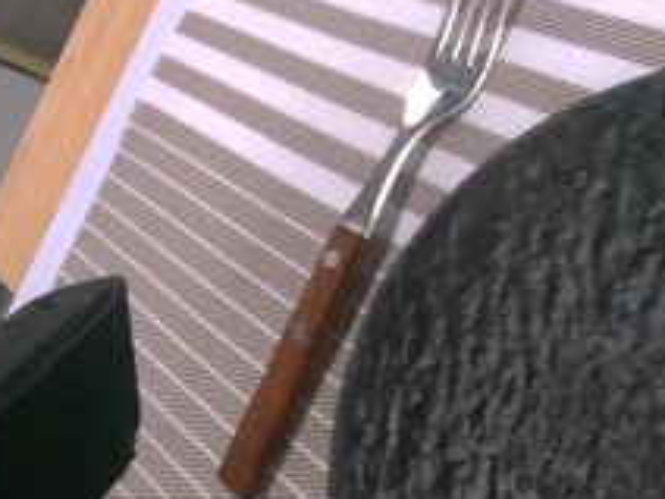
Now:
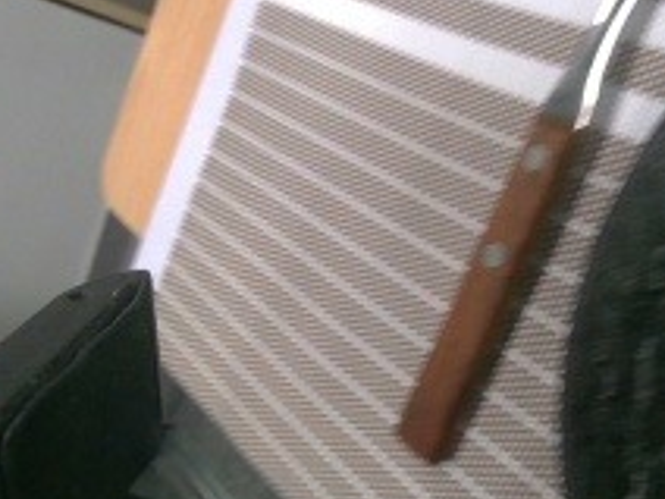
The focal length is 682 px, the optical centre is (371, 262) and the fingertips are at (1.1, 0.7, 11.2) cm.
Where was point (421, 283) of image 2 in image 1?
[248, 350]
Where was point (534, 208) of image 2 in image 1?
[329, 297]
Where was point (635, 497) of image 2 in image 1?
out of view
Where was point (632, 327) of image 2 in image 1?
[386, 391]
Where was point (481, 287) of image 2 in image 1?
[288, 357]
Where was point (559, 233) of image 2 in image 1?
[355, 315]
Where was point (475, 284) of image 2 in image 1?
[283, 354]
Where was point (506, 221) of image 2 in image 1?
[308, 306]
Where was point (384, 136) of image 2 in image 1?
[230, 226]
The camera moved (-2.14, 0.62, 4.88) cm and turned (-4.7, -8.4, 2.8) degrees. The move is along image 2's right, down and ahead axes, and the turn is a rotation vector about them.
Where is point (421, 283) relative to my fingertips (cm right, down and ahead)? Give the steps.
In image 1: (248, 350)
Lens distortion: small
Without the rotation = (248, 350) rotated by (4.7, 8.4, -2.8) degrees = (353, 296)
Disparity in x = 353 − 421 = -68 px
Pixels from centre = 353 − 371 = -18 px
Depth = (focal length × move right − pixels from centre × move ahead) / disparity = (682 × (-2.14) − (-18) × 4.88) / (-68) = (-1459.48 − (-87.84)) / (-68) = -1371.64 / (-68) = 20.2 cm
Right of the camera = (x − centre x) × depth / focal length = (421 − 371) × 20.2 / 682 = 1.5 cm
Down from the camera = (y − centre y) × depth / focal length = (283 − 262) × 20.2 / 682 = 0.6 cm
Offset = (right, down, depth) − fingertips = (1.5, 0.6, 20.2) − (1.1, 0.7, 11.2) = (0.4, -0.1, 9.0) cm
Between the fingers? no
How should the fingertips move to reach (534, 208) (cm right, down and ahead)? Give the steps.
In image 1: (329, 297)
Lens distortion: small
Without the rotation = (329, 297) rotated by (4.7, 8.4, -2.8) degrees = (430, 241)
Disparity in x = 430 − 534 = -104 px
Pixels from centre = 430 − 371 = 59 px
Depth = (focal length × move right − pixels from centre × move ahead) / disparity = (682 × (-2.14) − 59 × 4.88) / (-104) = (-1459.48 − 287.92) / (-104) = -1747.4 / (-104) = 16.8 cm
Right of the camera = (x − centre x) × depth / focal length = (534 − 371) × 16.8 / 682 = 4.0 cm
Down from the camera = (y − centre y) × depth / focal length = (208 − 262) × 16.8 / 682 = -1.3 cm
Offset = (right, down, depth) − fingertips = (4.0, -1.3, 16.8) − (1.1, 0.7, 11.2) = (2.9, -2.0, 5.6) cm
Between the fingers? no
